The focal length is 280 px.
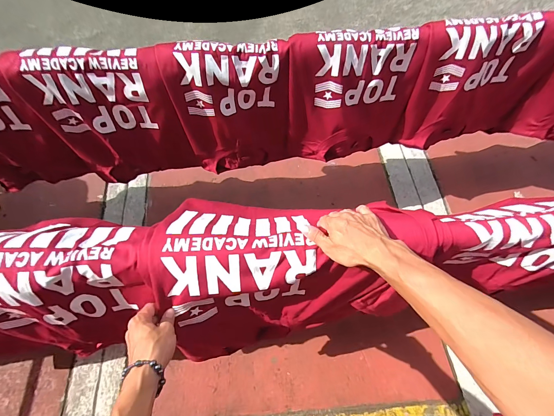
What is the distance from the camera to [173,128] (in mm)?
734

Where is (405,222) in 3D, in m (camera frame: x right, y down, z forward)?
(0.207, 0.023, 0.457)

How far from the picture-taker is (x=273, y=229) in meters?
0.494

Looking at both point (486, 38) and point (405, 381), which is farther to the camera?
point (405, 381)

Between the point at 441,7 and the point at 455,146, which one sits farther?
the point at 441,7

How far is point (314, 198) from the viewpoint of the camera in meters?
1.193

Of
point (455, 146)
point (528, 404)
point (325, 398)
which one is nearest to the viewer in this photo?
point (528, 404)

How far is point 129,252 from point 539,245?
666 mm

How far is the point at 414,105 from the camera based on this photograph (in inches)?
30.09

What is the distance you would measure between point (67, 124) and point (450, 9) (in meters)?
1.943

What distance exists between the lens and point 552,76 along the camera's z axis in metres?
0.732

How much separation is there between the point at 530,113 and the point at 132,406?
113.8 centimetres

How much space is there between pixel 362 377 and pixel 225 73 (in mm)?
956

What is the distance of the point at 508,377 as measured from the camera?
231 millimetres

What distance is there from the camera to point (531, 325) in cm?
23.9

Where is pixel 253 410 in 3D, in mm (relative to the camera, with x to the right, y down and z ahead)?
(-73, 618, 866)

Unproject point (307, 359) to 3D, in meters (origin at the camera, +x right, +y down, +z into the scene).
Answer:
(0.099, 0.492, 0.923)

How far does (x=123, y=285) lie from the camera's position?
0.477 meters

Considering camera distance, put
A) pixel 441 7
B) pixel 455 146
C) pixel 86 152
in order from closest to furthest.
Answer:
pixel 86 152 < pixel 455 146 < pixel 441 7

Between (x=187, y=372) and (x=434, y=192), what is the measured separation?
1.128 m

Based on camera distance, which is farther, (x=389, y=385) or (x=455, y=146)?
(x=455, y=146)

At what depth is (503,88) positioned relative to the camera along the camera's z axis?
0.764 meters

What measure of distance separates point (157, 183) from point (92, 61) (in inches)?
26.65
